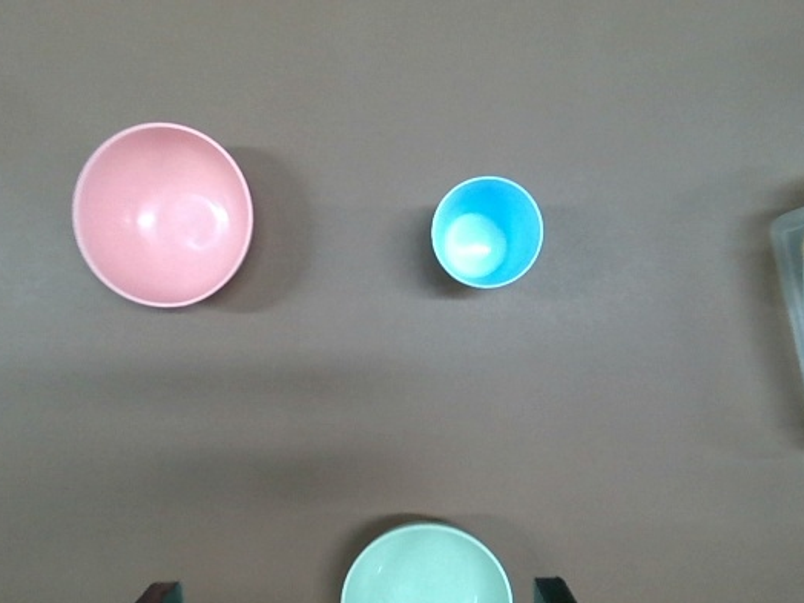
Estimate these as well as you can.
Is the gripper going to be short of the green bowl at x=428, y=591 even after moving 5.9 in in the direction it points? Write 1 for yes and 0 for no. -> 1
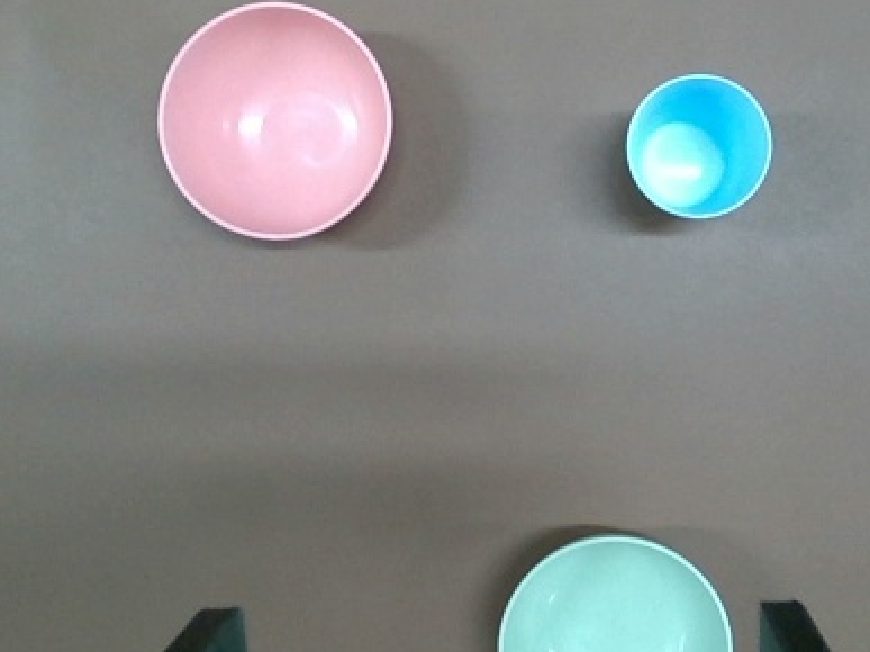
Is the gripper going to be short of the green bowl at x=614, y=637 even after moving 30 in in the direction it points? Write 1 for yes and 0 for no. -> 0
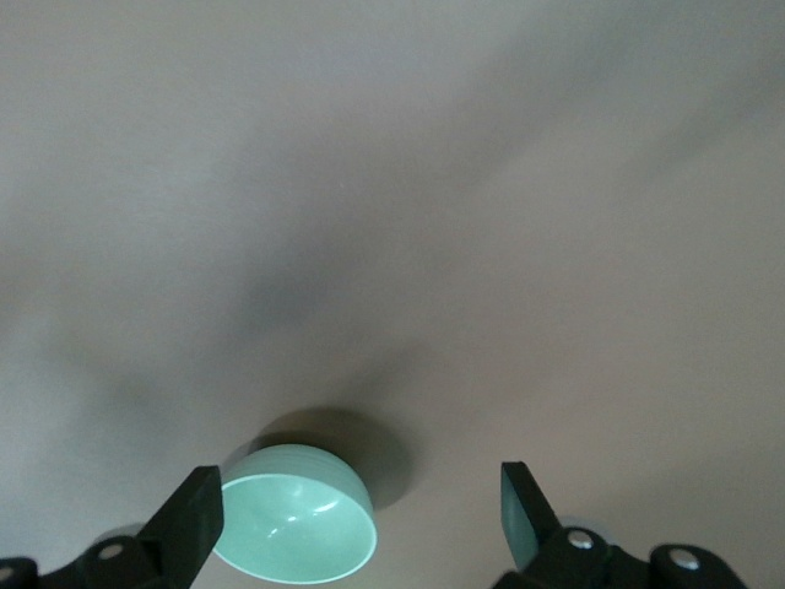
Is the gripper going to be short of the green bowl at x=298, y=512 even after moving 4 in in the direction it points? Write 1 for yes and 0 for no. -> 1
